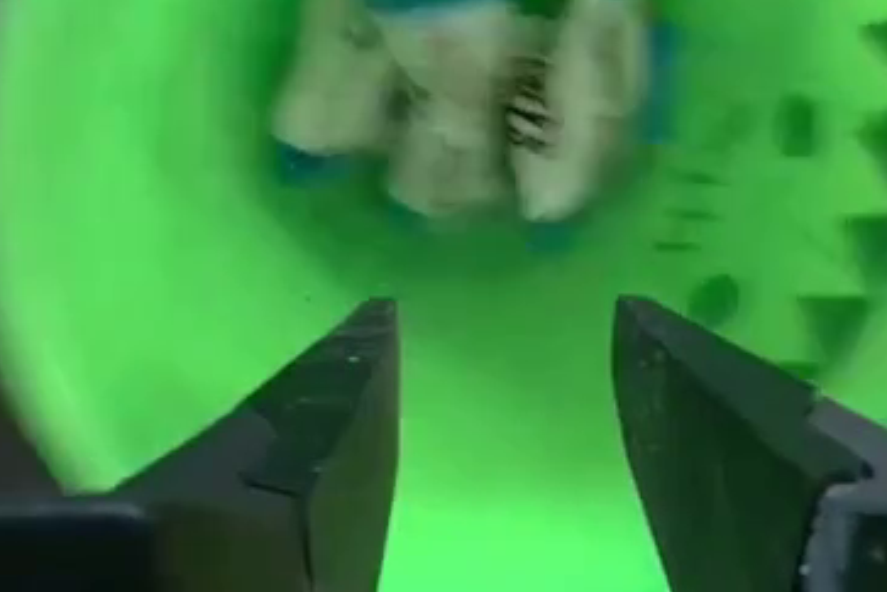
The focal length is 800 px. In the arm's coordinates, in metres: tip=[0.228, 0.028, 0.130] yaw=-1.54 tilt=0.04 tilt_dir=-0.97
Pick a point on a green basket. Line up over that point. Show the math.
Green basket: pixel (876, 209)
Spot straight below the gripper: (470, 137)
Offset right in the image ~ 0.080 m
Offset up in the image ~ -0.002 m
Image right, in the arm's axes = (cos(yaw), sin(yaw)) = (cos(-1.54), sin(-1.54)) = (0.031, -1.000)
Image up, in the arm's axes = (-sin(yaw), cos(yaw)) = (1.000, 0.031)
Move = offset right * image right + offset up * image up = 0.080 * (0.031, -1.000) + (-0.002) * (1.000, 0.031) = (0.000, -0.080) m
New position = tip + move = (0.228, 0.028) + (0.000, -0.080) = (0.228, -0.052) m
Length of the move = sqrt(0.000**2 + (-0.080)**2) = 0.080 m
Lined up to begin with (within 0.02 m)? 0.080 >= 0.02, so no
